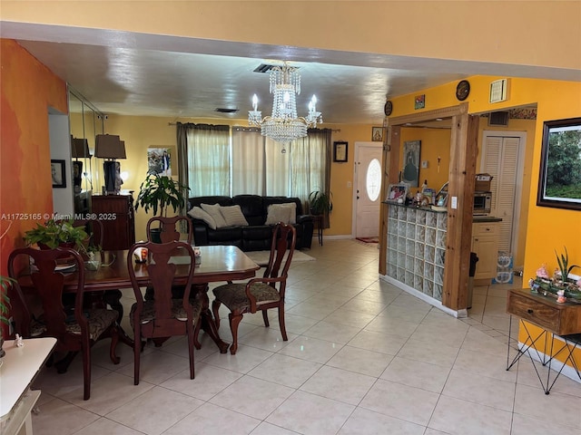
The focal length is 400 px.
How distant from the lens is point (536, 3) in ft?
6.73

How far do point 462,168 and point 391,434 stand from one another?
2.65 meters

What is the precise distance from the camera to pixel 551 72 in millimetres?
2246

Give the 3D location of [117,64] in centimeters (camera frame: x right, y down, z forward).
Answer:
(-149, -132, 345)

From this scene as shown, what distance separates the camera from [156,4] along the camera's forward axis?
1.66m

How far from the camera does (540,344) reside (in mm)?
3125

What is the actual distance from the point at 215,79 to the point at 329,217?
15.3ft

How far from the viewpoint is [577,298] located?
2574 mm

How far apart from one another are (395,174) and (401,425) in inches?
135

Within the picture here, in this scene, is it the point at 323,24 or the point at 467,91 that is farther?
the point at 467,91

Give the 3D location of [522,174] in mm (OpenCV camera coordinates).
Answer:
(3146, -585, 5426)

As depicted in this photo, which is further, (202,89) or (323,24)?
(202,89)

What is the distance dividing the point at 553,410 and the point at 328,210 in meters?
5.70

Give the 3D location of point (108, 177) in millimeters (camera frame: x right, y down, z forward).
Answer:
(-2478, -550, 5445)

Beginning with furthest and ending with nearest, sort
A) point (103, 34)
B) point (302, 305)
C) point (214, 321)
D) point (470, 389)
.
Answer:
1. point (302, 305)
2. point (214, 321)
3. point (470, 389)
4. point (103, 34)

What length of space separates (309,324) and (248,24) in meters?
2.78

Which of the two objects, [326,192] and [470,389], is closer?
[470,389]

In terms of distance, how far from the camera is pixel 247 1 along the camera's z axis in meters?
1.75

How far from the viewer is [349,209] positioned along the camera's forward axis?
8.44 metres

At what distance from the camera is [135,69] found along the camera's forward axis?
3.60 meters

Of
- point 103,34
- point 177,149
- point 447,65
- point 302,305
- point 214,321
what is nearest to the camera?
point 103,34

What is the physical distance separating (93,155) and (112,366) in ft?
11.5

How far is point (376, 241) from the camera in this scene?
26.7ft
